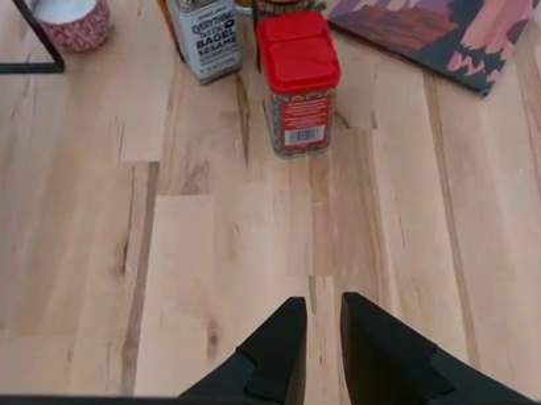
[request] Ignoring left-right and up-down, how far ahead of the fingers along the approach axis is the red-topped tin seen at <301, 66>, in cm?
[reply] 20.0 cm.
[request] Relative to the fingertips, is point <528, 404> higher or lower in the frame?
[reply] Lower.
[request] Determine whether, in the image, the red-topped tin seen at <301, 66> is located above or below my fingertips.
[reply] Above.
